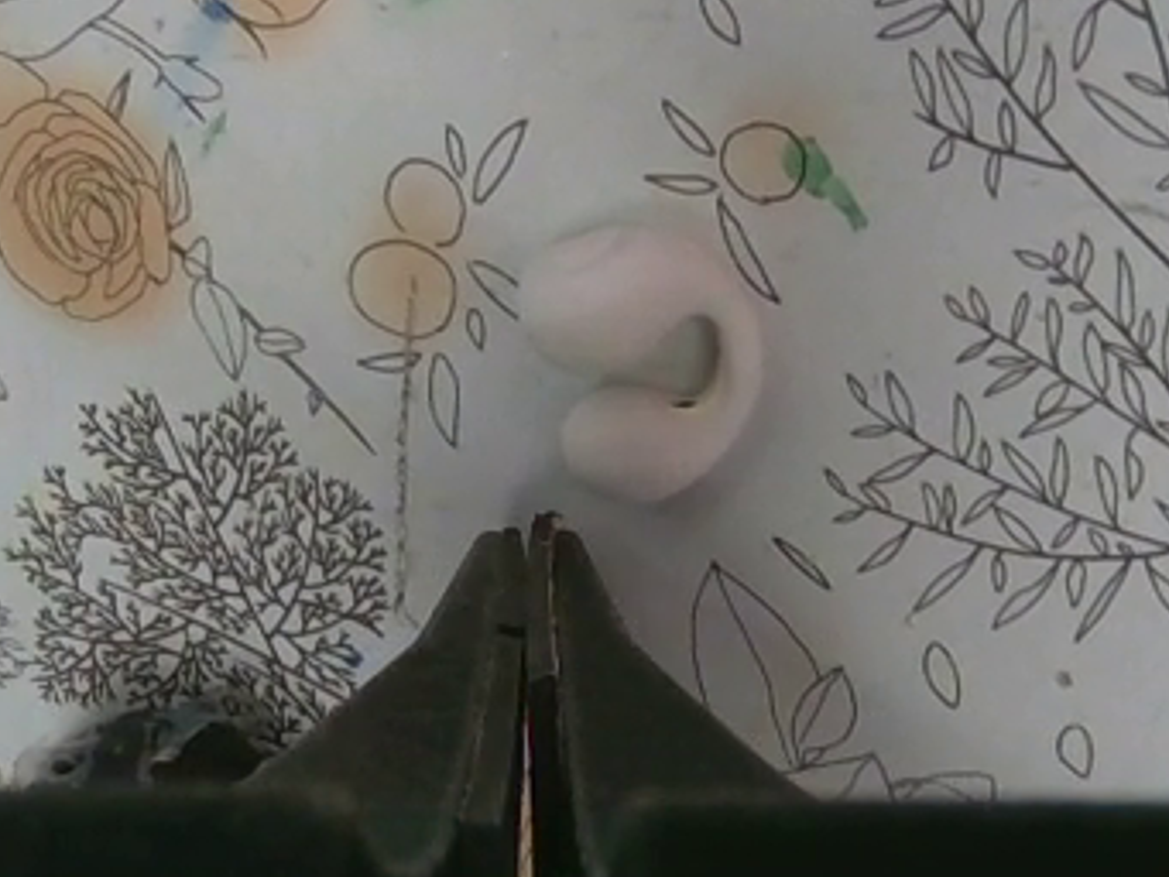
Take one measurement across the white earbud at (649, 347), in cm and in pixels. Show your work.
Physical span ≈ 2.8 cm
Opposite edges: (612, 228), (691, 483)
Apparent span = √((691 − 612)² + (483 − 228)²) = 267 px
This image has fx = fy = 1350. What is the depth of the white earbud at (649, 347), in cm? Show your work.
Distance = focal length × physical span / apparent span = 1350 × 2.8 / 267 = 14.2 cm
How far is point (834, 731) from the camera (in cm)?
14.8
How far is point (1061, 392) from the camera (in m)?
0.130
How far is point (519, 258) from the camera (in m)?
0.143
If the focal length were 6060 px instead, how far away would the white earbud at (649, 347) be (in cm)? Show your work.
Distance = focal length × physical span / apparent span = 6060 × 2.8 / 267 = 63.6 cm
